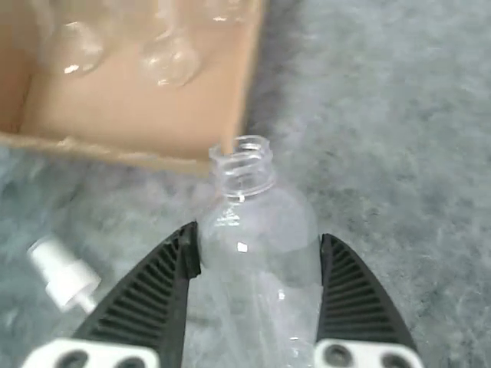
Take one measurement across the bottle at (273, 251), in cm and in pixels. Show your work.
Actual size ~ 4.4 cm
Edge pixels: (200, 251), (319, 251)
Size in the image = 319 - 200 = 119 px
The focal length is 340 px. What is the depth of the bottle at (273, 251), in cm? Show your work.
Depth = focal length * actual size / size in the image = 340 * 4.4 / 119 = 12.6 cm
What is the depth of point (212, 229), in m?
0.128
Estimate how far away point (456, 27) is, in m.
0.255
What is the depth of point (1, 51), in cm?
23.3
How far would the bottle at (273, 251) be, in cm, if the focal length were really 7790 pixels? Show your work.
Depth = focal length * actual size / size in the image = 7790 * 4.4 / 119 = 288.0 cm
